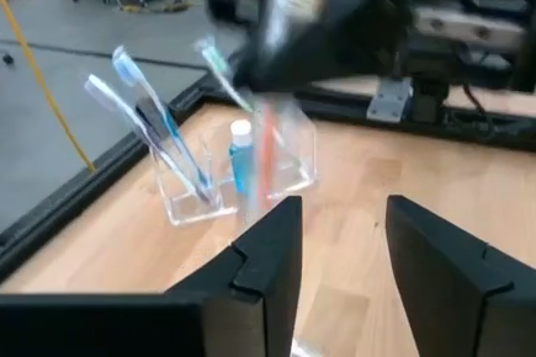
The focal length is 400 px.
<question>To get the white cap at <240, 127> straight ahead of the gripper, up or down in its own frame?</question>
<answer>Down.</answer>
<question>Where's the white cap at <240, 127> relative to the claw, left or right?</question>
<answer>Left.</answer>
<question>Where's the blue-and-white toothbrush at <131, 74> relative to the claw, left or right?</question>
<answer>Left.</answer>
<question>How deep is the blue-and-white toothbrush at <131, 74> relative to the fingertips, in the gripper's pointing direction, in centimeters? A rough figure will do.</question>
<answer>29 centimeters.</answer>
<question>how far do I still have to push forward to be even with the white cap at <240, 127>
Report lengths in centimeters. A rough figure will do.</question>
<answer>32 centimeters.</answer>
